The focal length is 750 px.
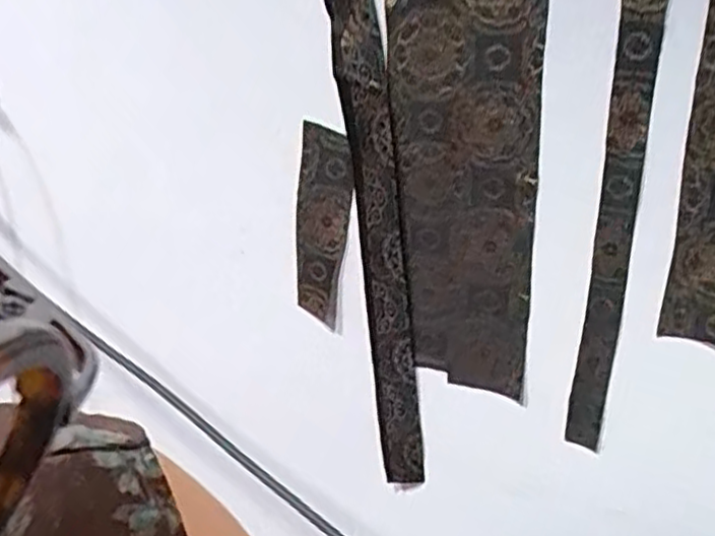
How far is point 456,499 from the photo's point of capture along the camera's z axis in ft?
2.29

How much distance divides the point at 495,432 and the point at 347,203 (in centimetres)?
23.8

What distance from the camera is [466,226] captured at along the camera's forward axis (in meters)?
0.59

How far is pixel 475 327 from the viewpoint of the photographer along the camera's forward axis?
0.62 metres

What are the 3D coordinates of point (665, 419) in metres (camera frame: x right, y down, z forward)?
(0.241, 0.119, 0.588)

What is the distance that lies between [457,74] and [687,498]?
380mm

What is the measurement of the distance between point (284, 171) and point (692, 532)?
1.468 ft

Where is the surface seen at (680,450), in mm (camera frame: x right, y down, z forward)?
(254, 143, 589)

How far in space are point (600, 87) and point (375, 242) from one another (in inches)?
8.23

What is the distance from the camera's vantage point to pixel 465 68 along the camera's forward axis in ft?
1.79

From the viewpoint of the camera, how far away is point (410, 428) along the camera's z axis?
0.69m

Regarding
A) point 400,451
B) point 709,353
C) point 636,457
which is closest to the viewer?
point 709,353

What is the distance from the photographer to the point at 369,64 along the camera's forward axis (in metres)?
0.57

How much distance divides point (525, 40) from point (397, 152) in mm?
130

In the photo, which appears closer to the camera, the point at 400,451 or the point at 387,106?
the point at 387,106

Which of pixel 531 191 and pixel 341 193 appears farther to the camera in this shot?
pixel 341 193

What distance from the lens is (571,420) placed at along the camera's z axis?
0.62 m

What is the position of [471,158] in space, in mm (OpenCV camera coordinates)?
(87, -83, 570)

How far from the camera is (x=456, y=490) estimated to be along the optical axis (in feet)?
2.28

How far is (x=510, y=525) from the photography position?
2.246 feet

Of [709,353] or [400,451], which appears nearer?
[709,353]

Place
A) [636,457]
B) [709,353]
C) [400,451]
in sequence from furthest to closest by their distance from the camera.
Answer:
[400,451], [636,457], [709,353]

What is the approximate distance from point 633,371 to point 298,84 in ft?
1.15
